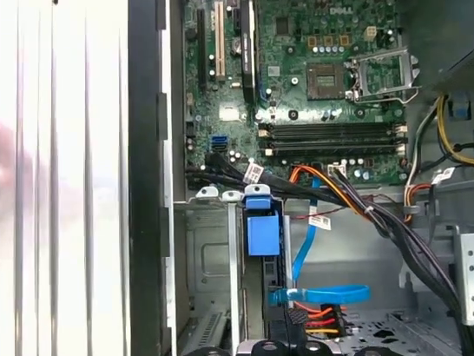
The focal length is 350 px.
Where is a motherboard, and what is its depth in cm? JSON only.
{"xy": [300, 74], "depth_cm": 38.7}
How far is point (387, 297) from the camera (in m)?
0.385
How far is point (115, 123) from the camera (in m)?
0.398
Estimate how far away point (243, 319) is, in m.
0.234
